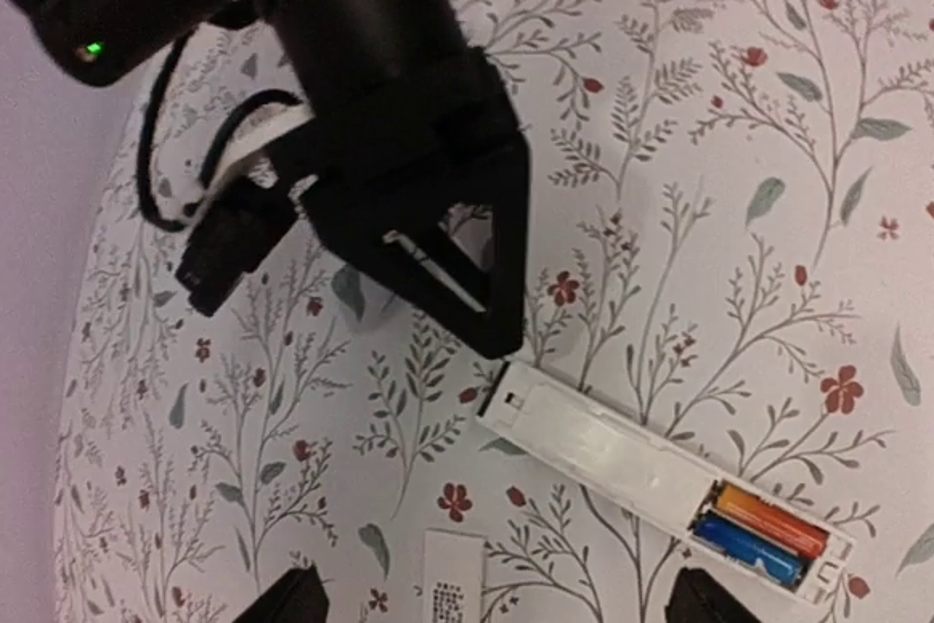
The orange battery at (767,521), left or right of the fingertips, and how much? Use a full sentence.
Laterally, the orange battery at (767,521) lies away from the gripper tips by 9.3 cm to the right.

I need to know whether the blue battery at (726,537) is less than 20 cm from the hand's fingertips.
Yes

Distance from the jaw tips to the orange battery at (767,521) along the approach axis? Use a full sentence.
The orange battery at (767,521) lies ahead of the gripper tips, along the gripper axis, by 5.8 cm.

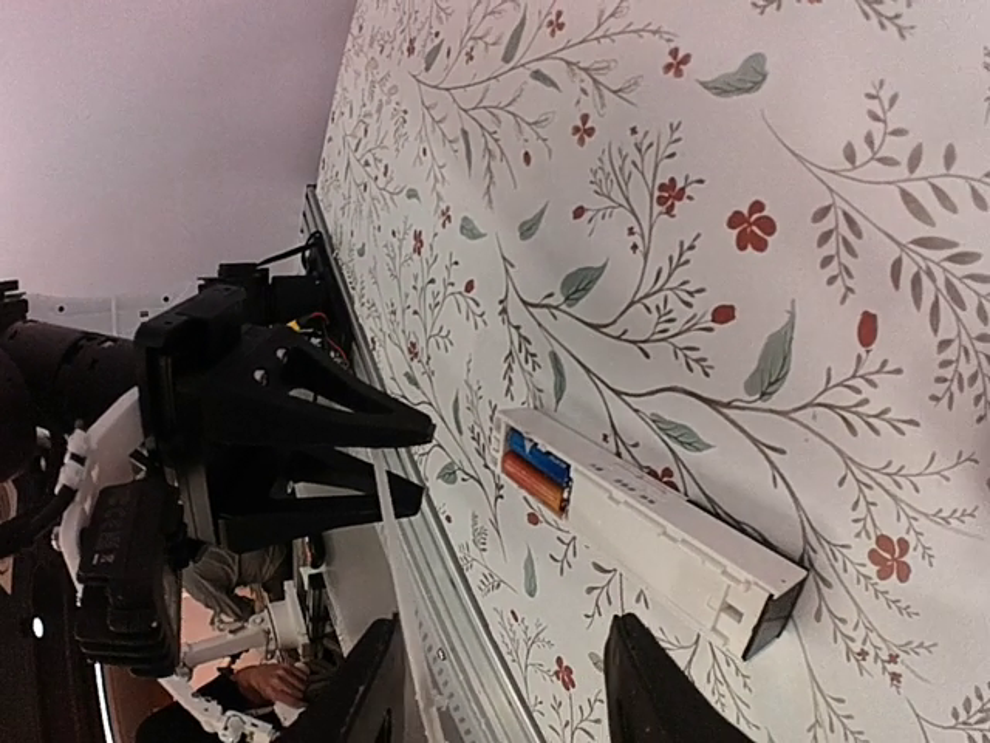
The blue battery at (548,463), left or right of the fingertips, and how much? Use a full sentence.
Laterally, the blue battery at (548,463) lies away from the gripper tips by 2.0 cm to the right.

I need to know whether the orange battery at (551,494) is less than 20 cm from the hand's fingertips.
Yes

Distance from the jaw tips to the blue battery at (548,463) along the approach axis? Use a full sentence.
The blue battery at (548,463) lies ahead of the gripper tips, along the gripper axis, by 11.0 cm.

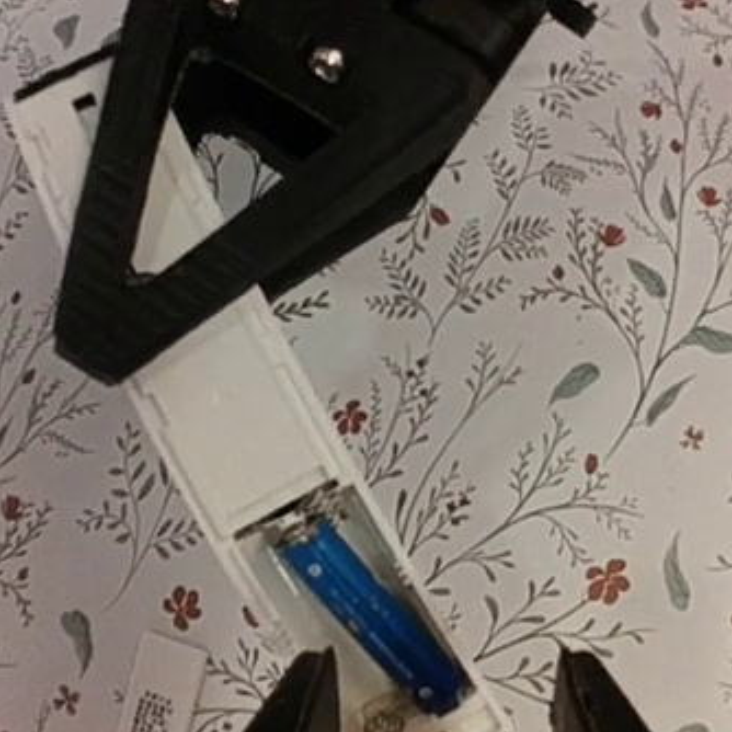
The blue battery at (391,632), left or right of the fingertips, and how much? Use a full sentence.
Laterally, the blue battery at (391,632) lies away from the gripper tips by 1.0 cm to the left.

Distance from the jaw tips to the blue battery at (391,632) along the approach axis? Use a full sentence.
The blue battery at (391,632) lies ahead of the gripper tips, along the gripper axis, by 2.3 cm.

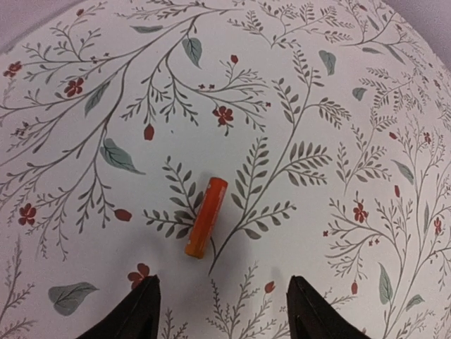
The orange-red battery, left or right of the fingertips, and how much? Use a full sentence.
Laterally, the orange-red battery lies away from the gripper tips by 1.0 cm to the left.

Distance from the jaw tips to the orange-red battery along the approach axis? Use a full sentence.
The orange-red battery lies ahead of the gripper tips, along the gripper axis, by 3.3 cm.

